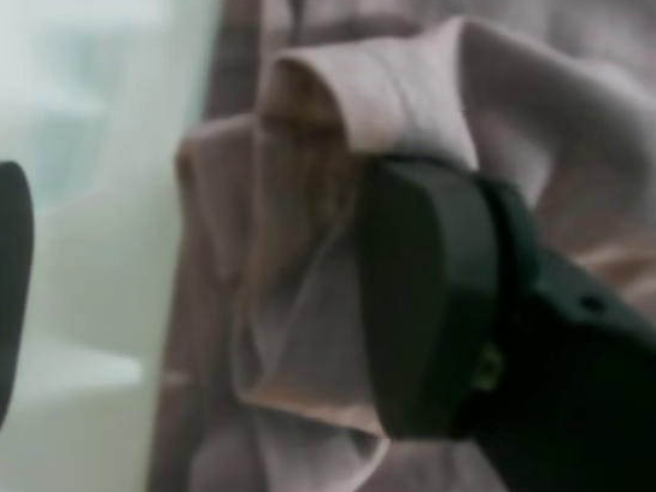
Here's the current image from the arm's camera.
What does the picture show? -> A dark gripper is up against a crumpled, mauve-grey piece of cloth beside a pale, shiny surface.
Less than 50 millimetres from the camera: is that where the spot at (309,433) is? Return JSON. -> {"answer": false}
Tell me if the spot at (186,71) is nearer to the camera than 300 millimetres. Return JSON. -> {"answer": true}
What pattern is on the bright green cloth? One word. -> Mauve-grey
Need depth of the mauve fabric at (634,45) from the camera. (Unit: millimetres) Return JSON. -> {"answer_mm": 143}
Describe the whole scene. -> Folded and wrinkled mauve-grey fabric fills the middle and right of the view, with a dark gripper finger pressed against it. On the left is a pale, greenish-white glossy surface, with part of another dark finger at the edge. The image is rather blurry.
